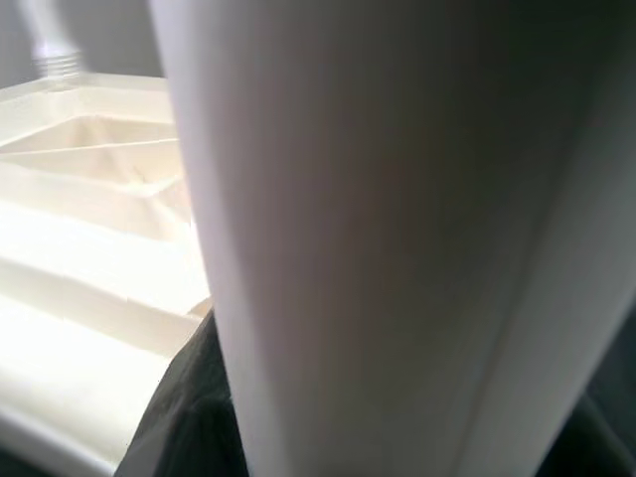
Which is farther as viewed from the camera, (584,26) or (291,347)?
(291,347)

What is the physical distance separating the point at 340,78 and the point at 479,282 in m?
0.032

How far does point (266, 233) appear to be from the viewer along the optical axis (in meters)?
0.063

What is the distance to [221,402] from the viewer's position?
0.063m

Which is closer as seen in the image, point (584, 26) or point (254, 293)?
point (584, 26)

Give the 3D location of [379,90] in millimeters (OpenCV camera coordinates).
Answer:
(8, -17, 49)

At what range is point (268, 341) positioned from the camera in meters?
0.067

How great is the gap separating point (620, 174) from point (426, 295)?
2.9 cm

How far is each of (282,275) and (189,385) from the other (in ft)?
0.074

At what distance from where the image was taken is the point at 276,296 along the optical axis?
0.214 feet

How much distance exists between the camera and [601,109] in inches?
1.87

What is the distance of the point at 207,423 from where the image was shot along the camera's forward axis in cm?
6.1

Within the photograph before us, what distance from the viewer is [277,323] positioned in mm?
66

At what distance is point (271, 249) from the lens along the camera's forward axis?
0.209 feet

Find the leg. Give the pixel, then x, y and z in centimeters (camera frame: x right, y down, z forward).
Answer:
[377, 239], at (0.8, 0.1, 5.4)

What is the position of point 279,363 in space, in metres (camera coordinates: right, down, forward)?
(-0.006, 0.021, 0.067)
